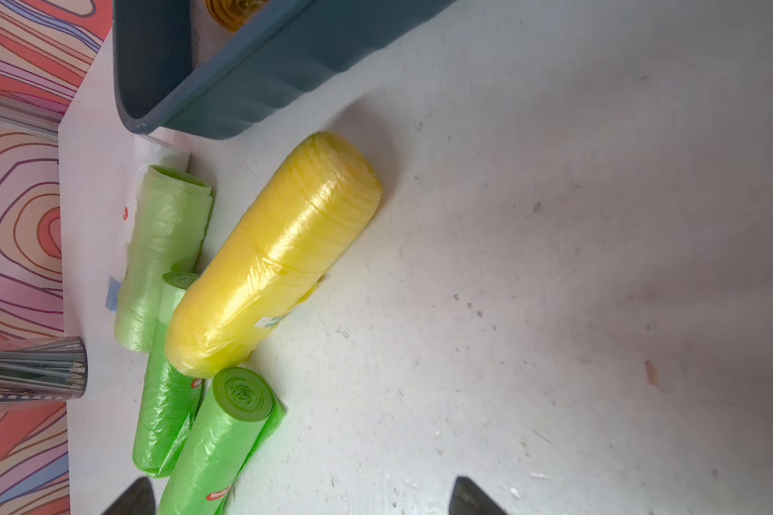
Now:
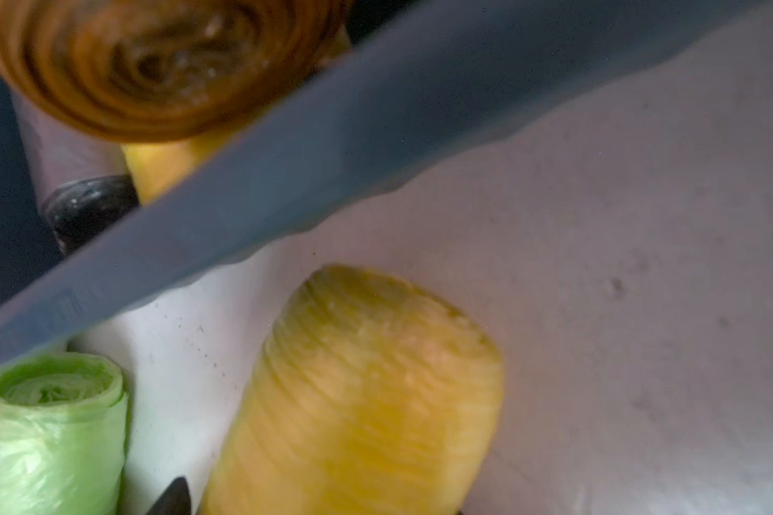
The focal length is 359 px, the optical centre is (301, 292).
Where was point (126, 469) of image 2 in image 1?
[202, 245]
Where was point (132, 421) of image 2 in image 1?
[211, 216]
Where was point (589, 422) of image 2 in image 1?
[396, 188]
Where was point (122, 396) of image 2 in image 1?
[210, 195]
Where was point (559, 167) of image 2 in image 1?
[409, 72]
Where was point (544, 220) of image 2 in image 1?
[399, 97]
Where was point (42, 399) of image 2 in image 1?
[175, 178]
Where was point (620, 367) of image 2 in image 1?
[410, 162]
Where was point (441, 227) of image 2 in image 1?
[363, 101]
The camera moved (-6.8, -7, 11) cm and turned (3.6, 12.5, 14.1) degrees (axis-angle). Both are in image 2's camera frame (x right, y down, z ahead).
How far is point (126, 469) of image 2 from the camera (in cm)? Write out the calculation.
Match in image 1: (202, 245)
Lens distortion: small, but non-square pixels can throw off triangulation
Depth ≈ 17.3 cm
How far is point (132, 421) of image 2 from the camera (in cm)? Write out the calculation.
Match in image 1: (211, 216)
Lens distortion: small, but non-square pixels can throw off triangulation
Depth ≈ 16.8 cm
